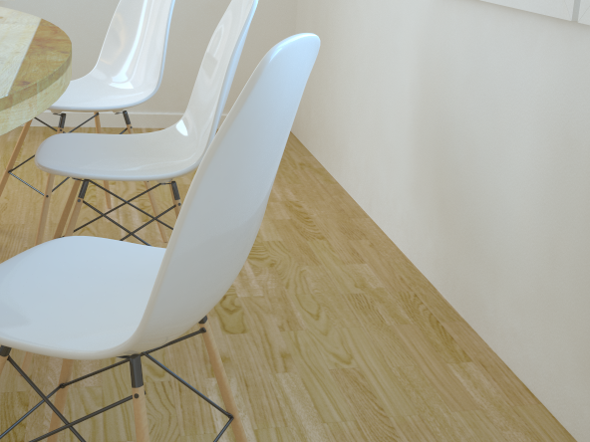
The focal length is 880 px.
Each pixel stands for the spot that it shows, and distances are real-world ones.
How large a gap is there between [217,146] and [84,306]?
1.45ft

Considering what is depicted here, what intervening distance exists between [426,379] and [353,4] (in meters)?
1.85

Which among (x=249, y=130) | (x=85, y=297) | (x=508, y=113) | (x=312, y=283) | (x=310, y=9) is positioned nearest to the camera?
(x=249, y=130)

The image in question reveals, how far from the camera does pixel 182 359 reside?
7.27 feet

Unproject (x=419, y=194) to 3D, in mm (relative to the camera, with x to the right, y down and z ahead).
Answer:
(403, -85, 2849)

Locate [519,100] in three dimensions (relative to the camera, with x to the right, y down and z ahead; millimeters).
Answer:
(561, -301, 2154)

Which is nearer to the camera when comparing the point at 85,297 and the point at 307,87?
the point at 85,297

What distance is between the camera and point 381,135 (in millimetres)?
3211

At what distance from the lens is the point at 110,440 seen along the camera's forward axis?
6.16 ft

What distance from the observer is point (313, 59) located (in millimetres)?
1311

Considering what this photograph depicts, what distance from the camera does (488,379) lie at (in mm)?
2191

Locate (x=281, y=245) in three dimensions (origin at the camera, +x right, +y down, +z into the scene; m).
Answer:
(-0.04, 0.08, 3.01)

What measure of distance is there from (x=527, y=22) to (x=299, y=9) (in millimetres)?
2476

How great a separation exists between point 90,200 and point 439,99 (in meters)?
1.41

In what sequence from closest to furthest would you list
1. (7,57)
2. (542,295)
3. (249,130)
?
(249,130)
(7,57)
(542,295)

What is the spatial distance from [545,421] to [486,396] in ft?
0.50

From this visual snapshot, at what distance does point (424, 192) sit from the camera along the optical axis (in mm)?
2806

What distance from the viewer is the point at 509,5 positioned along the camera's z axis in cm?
209

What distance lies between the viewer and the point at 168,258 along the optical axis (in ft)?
3.72

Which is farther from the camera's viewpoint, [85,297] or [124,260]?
[124,260]

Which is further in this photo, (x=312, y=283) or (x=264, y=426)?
(x=312, y=283)

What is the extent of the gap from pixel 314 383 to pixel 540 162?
751mm

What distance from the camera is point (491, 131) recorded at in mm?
2314
